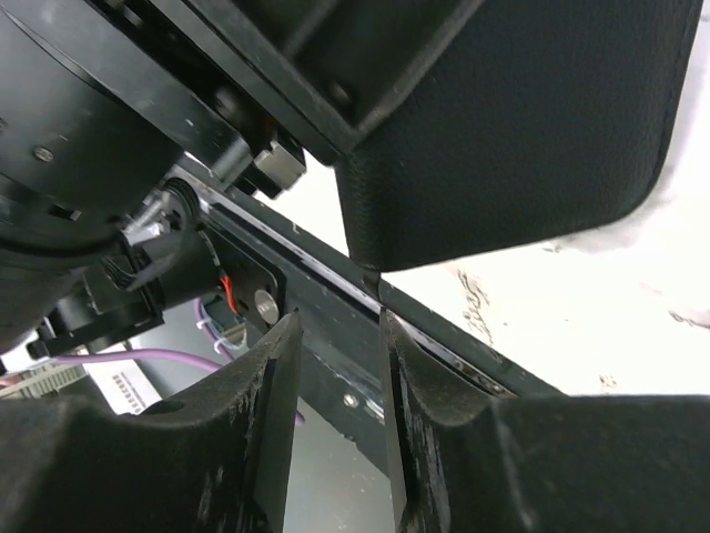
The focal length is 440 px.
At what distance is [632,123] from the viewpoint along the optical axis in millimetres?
126

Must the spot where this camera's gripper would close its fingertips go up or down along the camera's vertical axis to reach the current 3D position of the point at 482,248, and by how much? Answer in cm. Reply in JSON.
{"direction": "up", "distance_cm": 2.6}

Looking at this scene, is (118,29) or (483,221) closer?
(118,29)

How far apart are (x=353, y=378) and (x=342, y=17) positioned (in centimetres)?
26.2

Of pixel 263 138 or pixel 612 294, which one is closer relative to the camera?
pixel 263 138

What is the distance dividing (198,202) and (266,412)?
0.336m

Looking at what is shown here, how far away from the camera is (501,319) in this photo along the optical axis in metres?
0.213

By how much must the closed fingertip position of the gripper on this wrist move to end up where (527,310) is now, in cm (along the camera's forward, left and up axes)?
(5.3, -8.5, 0.0)

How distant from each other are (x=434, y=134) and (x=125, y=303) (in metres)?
0.286

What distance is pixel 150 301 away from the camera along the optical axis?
339 millimetres

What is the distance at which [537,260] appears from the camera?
190mm

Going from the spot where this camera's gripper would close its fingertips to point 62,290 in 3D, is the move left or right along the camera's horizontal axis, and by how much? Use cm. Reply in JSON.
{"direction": "left", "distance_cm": 8.3}

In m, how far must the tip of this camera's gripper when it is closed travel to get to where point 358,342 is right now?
0.152

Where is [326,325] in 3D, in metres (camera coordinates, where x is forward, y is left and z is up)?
(0.318, 0.023, -0.041)

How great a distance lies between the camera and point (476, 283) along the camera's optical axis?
216mm

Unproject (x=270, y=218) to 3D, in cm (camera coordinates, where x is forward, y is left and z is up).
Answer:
(32.5, 6.5, 3.8)

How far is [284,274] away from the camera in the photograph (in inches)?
13.30

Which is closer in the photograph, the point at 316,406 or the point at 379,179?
the point at 379,179

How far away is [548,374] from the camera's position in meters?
0.205

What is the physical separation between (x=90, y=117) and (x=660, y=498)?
0.110 meters

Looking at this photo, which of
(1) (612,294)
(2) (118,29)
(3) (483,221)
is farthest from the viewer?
(1) (612,294)

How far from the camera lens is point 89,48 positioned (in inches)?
2.96

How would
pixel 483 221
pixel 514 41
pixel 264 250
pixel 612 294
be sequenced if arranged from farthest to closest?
pixel 264 250, pixel 612 294, pixel 483 221, pixel 514 41

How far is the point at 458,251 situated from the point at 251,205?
0.236 meters

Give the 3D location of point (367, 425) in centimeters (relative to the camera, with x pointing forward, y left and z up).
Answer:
(32.1, -0.7, -11.6)

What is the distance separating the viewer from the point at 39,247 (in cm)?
10.9
